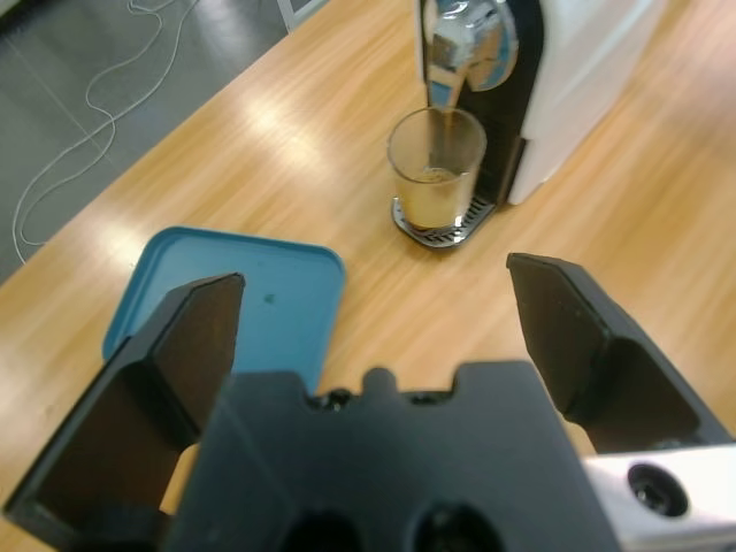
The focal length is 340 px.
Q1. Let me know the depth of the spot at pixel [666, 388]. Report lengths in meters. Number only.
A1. 0.064

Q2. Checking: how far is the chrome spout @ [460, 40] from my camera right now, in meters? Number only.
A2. 0.190

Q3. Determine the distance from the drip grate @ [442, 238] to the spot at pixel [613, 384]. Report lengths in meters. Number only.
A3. 0.255

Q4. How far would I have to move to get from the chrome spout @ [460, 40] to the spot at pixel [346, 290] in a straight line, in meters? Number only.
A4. 0.221

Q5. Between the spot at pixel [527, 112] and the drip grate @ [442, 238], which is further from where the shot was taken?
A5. drip grate @ [442, 238]

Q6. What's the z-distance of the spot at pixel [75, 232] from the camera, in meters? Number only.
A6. 0.424

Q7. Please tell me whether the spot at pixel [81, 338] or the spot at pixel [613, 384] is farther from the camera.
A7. spot at pixel [81, 338]

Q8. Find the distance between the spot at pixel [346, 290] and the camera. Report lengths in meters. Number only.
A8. 0.347

